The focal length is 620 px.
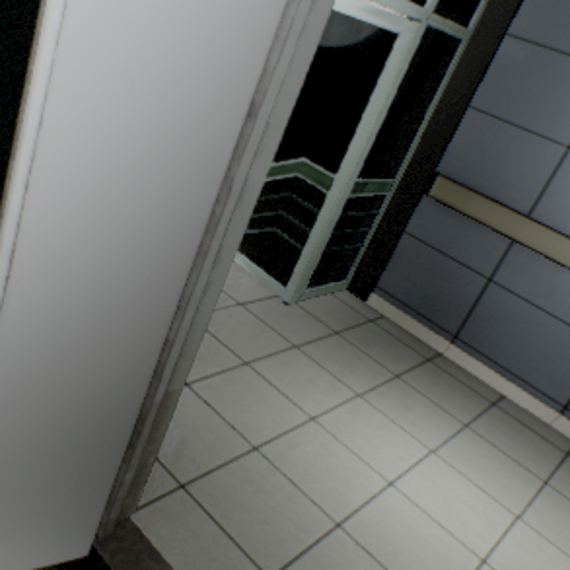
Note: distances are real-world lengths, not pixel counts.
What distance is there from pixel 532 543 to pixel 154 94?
291 centimetres

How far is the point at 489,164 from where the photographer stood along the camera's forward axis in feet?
14.6

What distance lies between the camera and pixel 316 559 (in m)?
2.54

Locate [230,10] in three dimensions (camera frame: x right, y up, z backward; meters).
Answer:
(-0.12, 0.58, -1.30)

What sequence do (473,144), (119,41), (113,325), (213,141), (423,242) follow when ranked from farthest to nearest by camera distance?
(423,242), (473,144), (113,325), (213,141), (119,41)

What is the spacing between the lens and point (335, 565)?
8.38 ft

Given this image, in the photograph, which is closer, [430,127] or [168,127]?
[168,127]

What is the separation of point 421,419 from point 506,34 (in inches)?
100

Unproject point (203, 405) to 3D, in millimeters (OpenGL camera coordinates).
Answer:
(-427, -603, -3095)

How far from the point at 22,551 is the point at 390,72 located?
10.6 ft

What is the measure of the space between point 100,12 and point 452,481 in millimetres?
2984

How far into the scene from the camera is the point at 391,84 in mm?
3884

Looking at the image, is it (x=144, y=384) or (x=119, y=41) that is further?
(x=144, y=384)

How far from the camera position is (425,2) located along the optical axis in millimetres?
3766

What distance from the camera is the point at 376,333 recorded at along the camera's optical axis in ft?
15.3

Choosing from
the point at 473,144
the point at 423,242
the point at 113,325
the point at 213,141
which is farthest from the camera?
the point at 423,242

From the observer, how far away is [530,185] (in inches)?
170

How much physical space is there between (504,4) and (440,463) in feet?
9.61

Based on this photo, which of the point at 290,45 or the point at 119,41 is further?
the point at 290,45

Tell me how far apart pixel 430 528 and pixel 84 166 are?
2446mm

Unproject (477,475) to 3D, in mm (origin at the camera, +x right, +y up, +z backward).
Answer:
(1006, -1027, -3548)

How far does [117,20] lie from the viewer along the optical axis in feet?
3.84

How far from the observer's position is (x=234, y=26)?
1.33m
